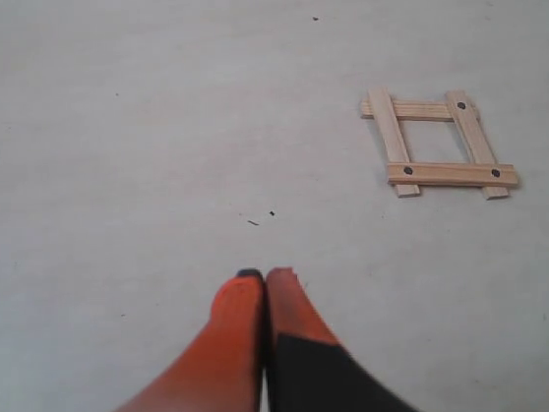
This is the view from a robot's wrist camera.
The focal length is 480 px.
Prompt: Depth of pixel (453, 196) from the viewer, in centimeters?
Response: About 41.3 centimeters

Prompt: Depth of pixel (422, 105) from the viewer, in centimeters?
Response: About 45.3 centimeters

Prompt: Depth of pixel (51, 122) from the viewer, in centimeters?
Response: About 39.9 centimeters

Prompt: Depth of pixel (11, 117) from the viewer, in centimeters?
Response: About 39.7 centimeters

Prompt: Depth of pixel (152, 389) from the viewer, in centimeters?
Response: About 6.9 centimeters

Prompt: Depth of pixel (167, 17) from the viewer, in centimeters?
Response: About 48.0 centimeters

